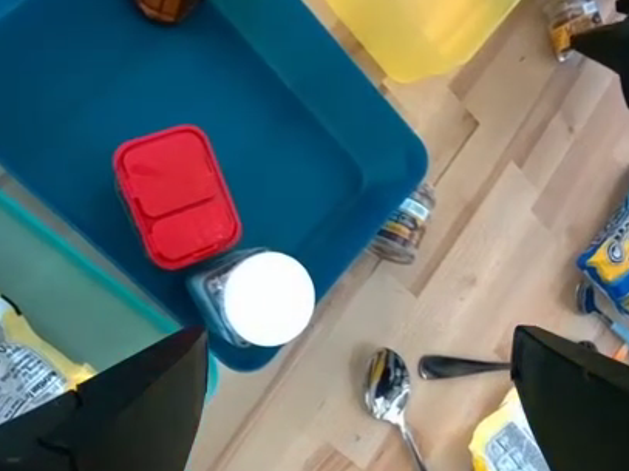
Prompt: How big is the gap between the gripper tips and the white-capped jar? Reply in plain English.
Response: Measured from the fingertips, the white-capped jar is 5.2 inches away.

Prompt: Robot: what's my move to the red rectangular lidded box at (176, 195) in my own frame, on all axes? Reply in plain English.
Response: The end effector reaches the red rectangular lidded box with its fingertips after moving 3.2 inches to the left, 0.0 inches up and 5.7 inches forward.

